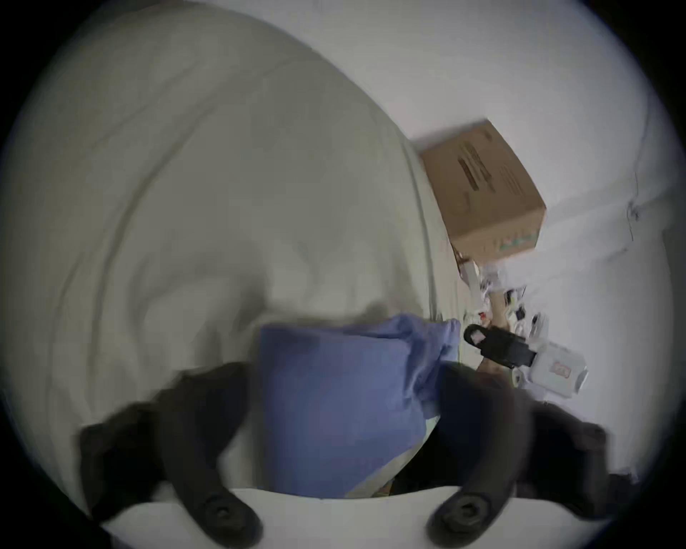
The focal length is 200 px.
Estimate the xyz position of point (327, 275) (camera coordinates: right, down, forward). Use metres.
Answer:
(-0.016, 0.000, 0.199)

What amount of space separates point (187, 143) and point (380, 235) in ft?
0.899

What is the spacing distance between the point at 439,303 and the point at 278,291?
0.409 metres

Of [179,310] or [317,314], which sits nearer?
[179,310]

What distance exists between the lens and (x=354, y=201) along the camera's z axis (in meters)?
0.275

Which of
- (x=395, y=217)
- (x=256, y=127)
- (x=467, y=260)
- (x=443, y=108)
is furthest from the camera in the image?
(x=467, y=260)

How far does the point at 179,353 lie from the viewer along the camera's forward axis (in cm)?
8.9

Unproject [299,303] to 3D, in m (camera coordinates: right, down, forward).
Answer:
(-0.037, 0.023, 0.167)

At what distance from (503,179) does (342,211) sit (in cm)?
94.5

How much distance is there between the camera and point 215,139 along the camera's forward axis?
0.135m

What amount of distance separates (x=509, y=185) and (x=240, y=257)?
1068 mm

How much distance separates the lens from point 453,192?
86.9 cm

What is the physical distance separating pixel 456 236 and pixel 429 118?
2.062 ft

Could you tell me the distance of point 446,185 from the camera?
90.1 centimetres

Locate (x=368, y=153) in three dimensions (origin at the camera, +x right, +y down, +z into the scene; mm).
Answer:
(54, -257, 375)

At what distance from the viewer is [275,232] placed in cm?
16.6

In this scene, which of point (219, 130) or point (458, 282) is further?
point (458, 282)

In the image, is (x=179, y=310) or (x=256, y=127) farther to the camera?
(x=256, y=127)

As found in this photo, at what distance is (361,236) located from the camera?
264 millimetres

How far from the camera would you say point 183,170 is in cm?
11.1

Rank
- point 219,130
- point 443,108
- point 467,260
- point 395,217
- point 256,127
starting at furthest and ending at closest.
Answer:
point 467,260
point 443,108
point 395,217
point 256,127
point 219,130

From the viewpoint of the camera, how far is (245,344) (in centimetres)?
12.3

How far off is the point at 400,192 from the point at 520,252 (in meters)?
0.997
